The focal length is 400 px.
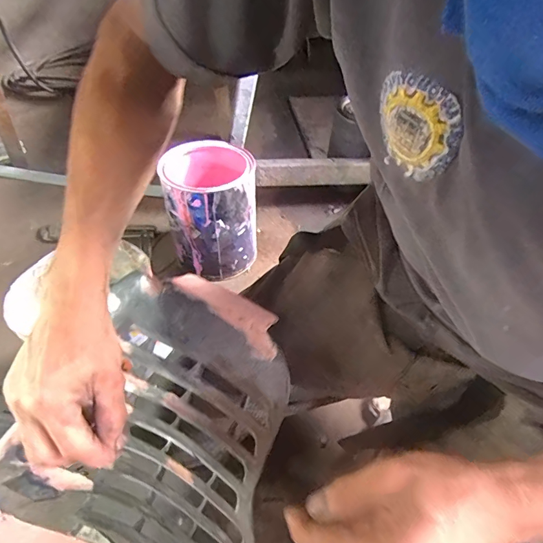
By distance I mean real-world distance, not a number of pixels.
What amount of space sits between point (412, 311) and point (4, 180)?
104.4 centimetres

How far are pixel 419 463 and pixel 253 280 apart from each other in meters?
0.597

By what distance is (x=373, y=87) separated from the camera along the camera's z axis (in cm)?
25.7

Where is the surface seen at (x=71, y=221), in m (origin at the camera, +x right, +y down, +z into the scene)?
(-0.151, -0.037, 0.304)

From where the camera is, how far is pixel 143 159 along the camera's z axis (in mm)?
346

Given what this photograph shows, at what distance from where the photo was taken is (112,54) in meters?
0.321

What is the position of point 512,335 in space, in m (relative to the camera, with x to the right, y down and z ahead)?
(0.146, 0.039, 0.235)

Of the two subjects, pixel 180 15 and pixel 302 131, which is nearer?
pixel 180 15

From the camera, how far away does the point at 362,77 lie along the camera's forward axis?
260 millimetres

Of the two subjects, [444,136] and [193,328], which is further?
[193,328]

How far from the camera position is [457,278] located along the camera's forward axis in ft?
0.827

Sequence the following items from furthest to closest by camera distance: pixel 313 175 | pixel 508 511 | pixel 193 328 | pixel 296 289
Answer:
pixel 313 175, pixel 296 289, pixel 193 328, pixel 508 511

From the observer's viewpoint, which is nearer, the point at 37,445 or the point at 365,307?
the point at 37,445

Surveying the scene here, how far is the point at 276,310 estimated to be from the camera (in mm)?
428

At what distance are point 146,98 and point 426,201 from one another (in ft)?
0.775

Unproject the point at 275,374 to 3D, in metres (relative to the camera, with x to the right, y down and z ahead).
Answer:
(0.003, 0.085, 0.319)

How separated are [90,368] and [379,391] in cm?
26.1

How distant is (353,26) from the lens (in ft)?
0.793

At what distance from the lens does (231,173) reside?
2.608 feet

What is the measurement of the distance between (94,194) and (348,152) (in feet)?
2.253

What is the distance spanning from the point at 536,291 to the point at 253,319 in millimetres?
205

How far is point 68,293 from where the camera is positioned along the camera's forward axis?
0.964 ft

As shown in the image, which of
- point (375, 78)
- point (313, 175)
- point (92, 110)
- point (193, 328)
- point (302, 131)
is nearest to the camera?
point (375, 78)
